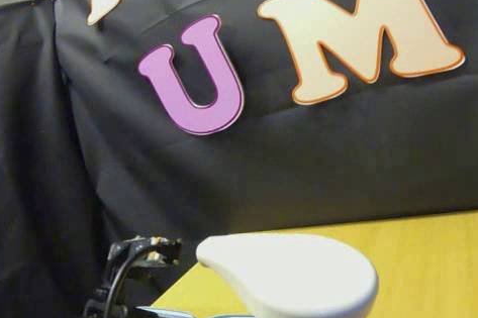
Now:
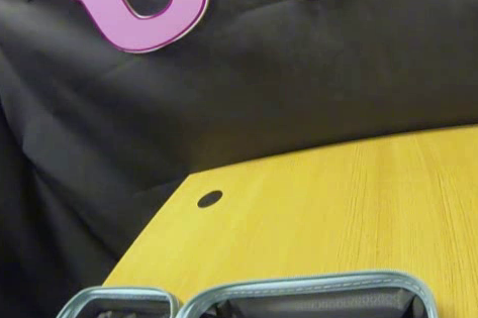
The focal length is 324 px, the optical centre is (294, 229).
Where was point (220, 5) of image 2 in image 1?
[252, 105]
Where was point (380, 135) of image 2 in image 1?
[374, 217]
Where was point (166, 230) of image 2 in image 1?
[202, 274]
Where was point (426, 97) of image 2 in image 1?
[412, 187]
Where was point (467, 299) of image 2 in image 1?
out of view
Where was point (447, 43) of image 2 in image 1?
[429, 142]
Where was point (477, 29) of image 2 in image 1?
[457, 128]
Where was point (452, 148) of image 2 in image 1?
[425, 232]
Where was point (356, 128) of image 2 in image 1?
[355, 211]
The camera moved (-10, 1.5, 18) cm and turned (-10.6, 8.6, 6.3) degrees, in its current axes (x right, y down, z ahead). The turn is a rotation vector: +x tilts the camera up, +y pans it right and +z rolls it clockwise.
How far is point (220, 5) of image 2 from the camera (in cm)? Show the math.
In image 1: (252, 105)
Lens distortion: too large to triangulate
Depth by eye ≈ 41.4 cm
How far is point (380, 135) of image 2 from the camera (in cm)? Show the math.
In image 1: (374, 217)
Lens distortion: too large to triangulate
Depth by eye ≈ 58.7 cm
